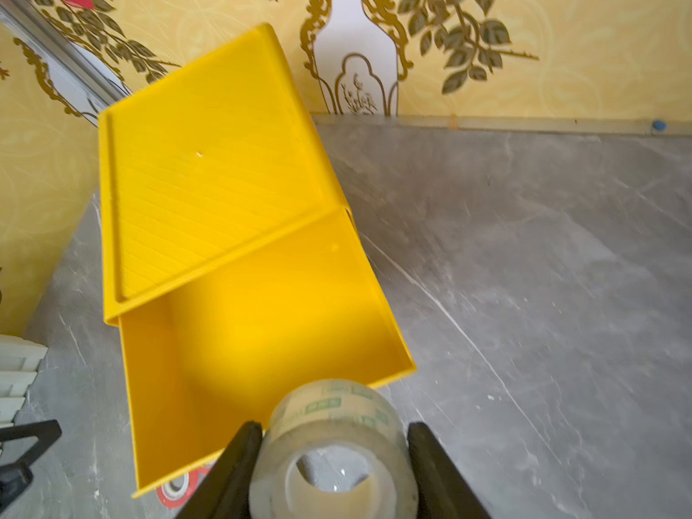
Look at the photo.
The distance from the camera to the point at <254, 437> is 0.08 metres.
Of the point at <566, 100> and the point at <495, 388>, the camera is farther from the point at <566, 100>.
The camera sees the point at <450, 247> at a depth of 0.41 metres.
From the viewpoint of this photo, the point at <477, 477> is 0.32 metres away.
When the point at <284, 453> and the point at <0, 230> are compared by camera distance, the farther is the point at <0, 230>.
The point at <566, 100> and the point at <284, 453> are 0.54 metres apart.
